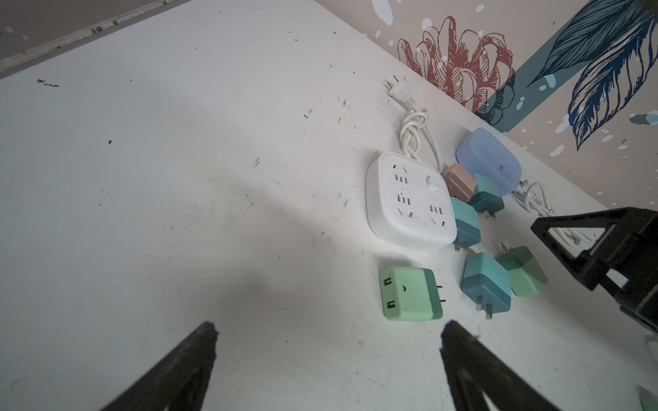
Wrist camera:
the light green two-tone cube plug @ [407, 284] lateral side: right
end effector tip to the white power strip @ [407, 197] distance: 18 centimeters
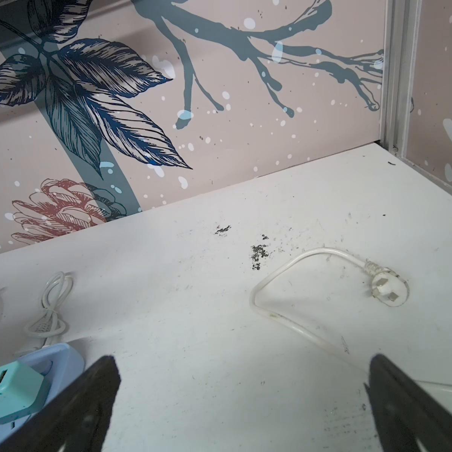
the teal plug @ [6, 394] lateral side: left
